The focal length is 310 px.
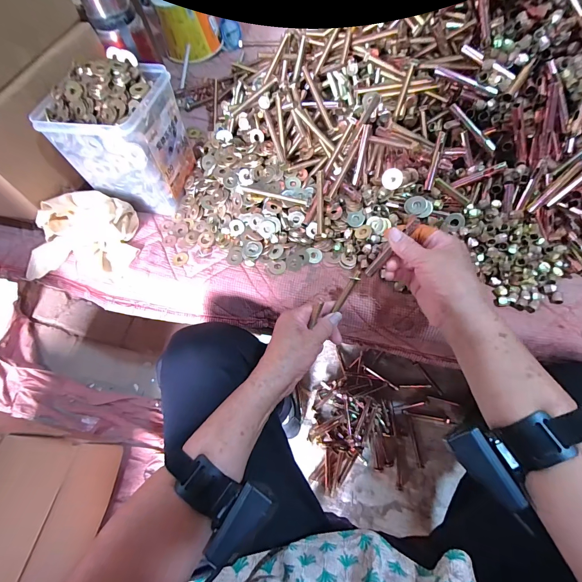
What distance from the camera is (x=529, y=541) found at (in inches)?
13.01

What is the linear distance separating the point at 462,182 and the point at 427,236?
12.9 cm

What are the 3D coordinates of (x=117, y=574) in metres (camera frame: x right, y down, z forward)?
(-0.139, 0.227, 0.245)

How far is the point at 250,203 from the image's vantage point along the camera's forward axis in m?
0.473

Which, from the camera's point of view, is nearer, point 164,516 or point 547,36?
point 164,516

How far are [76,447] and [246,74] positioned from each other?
32.88 inches

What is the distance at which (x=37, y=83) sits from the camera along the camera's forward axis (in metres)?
0.427

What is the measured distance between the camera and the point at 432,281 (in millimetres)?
315

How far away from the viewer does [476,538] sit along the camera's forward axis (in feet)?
1.234

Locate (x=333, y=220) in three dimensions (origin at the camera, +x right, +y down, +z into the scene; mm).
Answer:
(63, -106, 462)

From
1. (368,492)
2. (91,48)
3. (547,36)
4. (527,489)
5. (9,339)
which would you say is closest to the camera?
(527,489)

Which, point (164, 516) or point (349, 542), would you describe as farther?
point (349, 542)

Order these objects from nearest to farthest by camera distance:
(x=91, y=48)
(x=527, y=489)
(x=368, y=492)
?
(x=527, y=489) < (x=91, y=48) < (x=368, y=492)

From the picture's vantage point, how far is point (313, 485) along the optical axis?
28.14 inches

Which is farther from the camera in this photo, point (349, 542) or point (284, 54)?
point (284, 54)

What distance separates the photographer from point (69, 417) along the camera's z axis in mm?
812

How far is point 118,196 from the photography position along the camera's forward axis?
50.1cm

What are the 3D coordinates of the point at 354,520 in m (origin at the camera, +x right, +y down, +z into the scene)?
(0.142, 0.514, 0.687)

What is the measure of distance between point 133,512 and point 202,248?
33.5cm

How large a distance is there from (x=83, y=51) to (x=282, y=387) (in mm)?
589

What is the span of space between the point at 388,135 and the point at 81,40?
1.624 feet

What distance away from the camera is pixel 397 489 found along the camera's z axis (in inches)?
27.52

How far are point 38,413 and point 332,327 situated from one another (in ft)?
2.961
